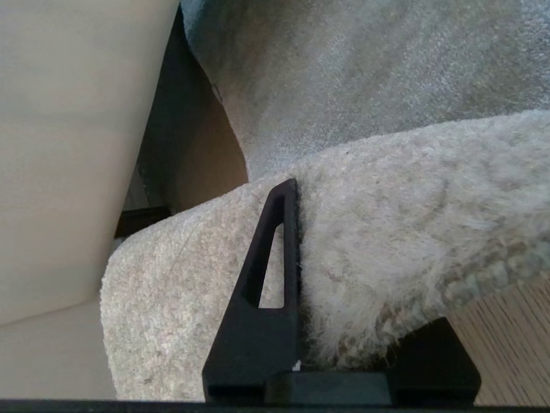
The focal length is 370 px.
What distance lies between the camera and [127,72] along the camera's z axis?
0.248 metres

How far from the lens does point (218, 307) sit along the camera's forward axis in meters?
0.138

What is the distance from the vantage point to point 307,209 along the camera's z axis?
11.5 centimetres

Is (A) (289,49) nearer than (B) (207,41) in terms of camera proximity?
Yes

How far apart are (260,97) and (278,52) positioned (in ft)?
0.176

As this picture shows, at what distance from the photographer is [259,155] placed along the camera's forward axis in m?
0.428

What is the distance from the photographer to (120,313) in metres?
0.183

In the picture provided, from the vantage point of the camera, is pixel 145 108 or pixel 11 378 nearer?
pixel 145 108

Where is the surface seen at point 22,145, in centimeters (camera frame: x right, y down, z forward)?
(-18.2, -4.4, 27.3)

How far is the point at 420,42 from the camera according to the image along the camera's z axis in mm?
245

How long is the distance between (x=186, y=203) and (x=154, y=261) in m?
0.499

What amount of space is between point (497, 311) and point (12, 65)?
1.059 ft

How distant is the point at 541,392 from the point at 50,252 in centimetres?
47.7

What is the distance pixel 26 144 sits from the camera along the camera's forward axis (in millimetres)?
273

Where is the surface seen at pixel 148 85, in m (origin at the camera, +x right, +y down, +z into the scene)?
(-0.089, -0.085, 0.265)

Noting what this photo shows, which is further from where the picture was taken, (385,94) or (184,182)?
(184,182)

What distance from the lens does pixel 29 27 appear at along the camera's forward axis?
0.658ft

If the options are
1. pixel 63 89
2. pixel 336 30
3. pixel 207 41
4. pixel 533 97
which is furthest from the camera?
pixel 207 41

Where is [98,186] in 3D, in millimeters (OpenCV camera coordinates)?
(-164, -19, 351)

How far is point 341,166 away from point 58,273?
505mm

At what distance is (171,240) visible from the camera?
0.549 feet

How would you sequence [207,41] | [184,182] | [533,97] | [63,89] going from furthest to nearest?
1. [184,182]
2. [207,41]
3. [63,89]
4. [533,97]

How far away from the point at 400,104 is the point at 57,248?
15.69 inches
